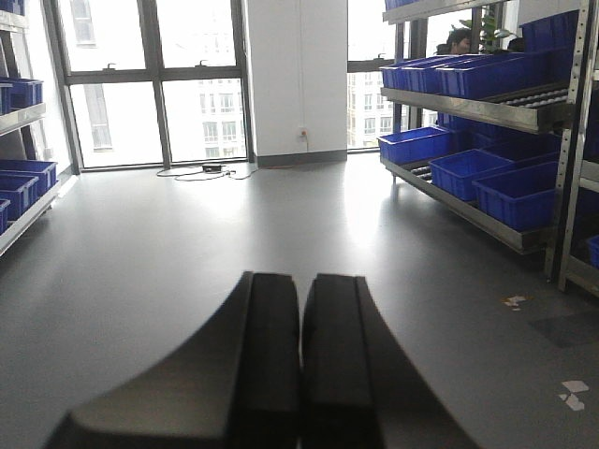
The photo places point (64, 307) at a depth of 1.92 metres.
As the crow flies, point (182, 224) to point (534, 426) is 2.11 metres.
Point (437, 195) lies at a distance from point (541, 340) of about 1.16 metres.
